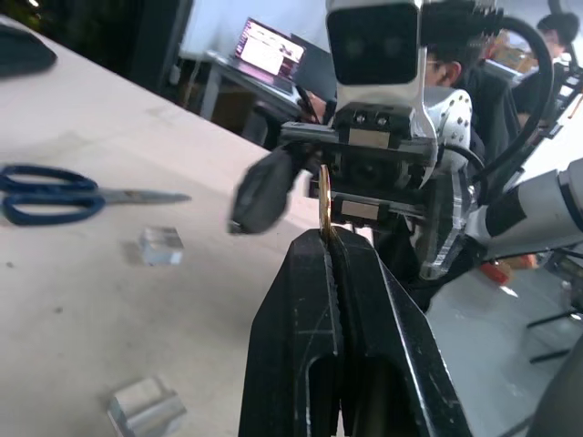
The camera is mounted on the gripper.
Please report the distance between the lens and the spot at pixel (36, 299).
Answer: 23.1 cm.
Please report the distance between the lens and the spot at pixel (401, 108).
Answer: 17.7 cm.
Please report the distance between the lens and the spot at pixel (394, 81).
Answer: 17.2 cm.
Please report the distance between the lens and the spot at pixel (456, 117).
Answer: 26.7 cm.
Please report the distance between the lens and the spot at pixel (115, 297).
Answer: 25.8 cm.
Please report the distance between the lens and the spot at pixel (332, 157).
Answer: 18.0 cm.
